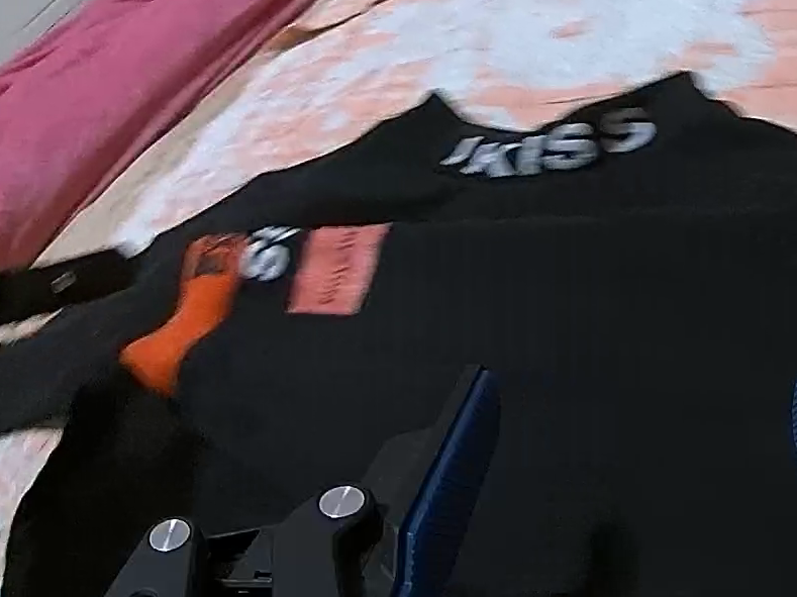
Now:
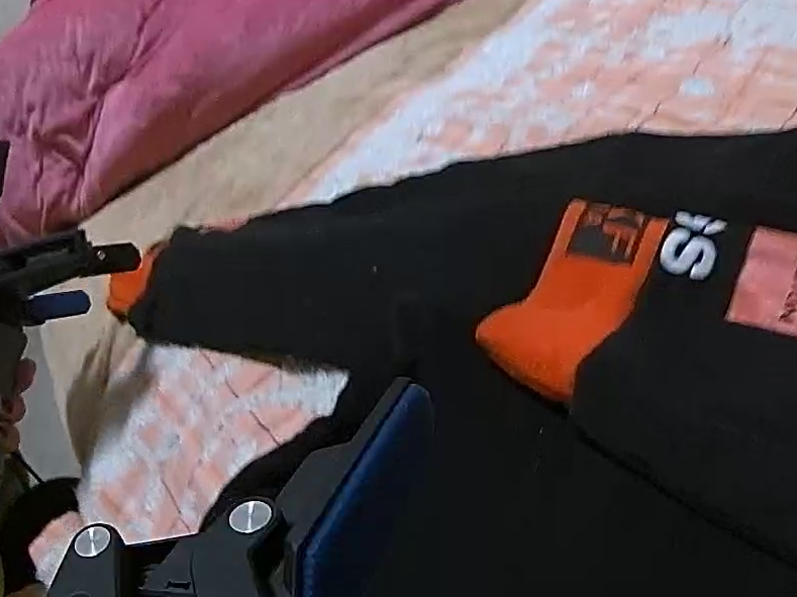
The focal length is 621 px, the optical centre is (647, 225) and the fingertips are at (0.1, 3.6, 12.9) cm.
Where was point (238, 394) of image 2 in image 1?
[32, 458]
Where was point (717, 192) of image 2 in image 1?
[300, 204]
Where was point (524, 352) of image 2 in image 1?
[152, 365]
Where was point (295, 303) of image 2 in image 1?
[58, 375]
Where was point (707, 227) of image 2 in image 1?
[281, 235]
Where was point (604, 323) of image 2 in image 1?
[198, 328]
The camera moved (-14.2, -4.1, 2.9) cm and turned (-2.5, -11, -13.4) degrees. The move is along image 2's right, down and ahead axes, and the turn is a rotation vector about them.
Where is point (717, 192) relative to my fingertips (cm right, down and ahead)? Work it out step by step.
Same point in image 1: (300, 204)
Lens distortion: too large to triangulate
Depth by eye ≈ 26.8 cm
Right of the camera = (x − centre x) × depth / focal length = (717 − 647) × 26.8 / 621 = 3.0 cm
Down from the camera = (y − centre y) × depth / focal length = (192 − 225) × 26.8 / 621 = -1.4 cm
Offset = (right, down, depth) − fingertips = (3.0, -1.4, 26.8) − (0.1, 3.6, 12.9) = (2.9, -5.0, 13.9) cm
Is that point where the fingertips would close? no
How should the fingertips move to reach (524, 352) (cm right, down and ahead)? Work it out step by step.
Same point in image 1: (152, 365)
Lens distortion: too large to triangulate
Depth by eye ≈ 22.4 cm
Right of the camera = (x − centre x) × depth / focal length = (524 − 647) × 22.4 / 621 = -4.4 cm
Down from the camera = (y − centre y) × depth / focal length = (352 − 225) × 22.4 / 621 = 4.6 cm
Offset = (right, down, depth) − fingertips = (-4.4, 4.6, 22.4) − (0.1, 3.6, 12.9) = (-4.5, 1.0, 9.5) cm
Is that point where the fingertips would close? no
